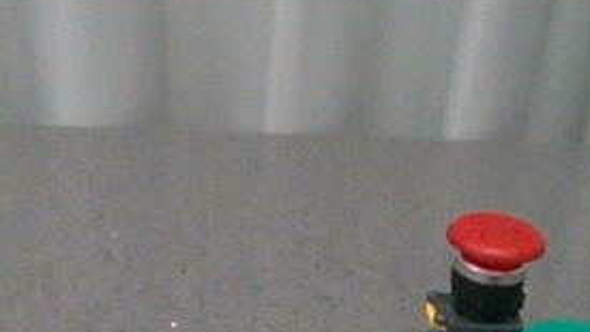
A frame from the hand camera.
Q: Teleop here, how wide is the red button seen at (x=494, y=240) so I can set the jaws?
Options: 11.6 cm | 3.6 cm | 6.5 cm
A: 3.6 cm
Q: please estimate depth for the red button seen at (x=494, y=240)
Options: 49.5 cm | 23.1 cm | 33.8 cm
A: 33.8 cm
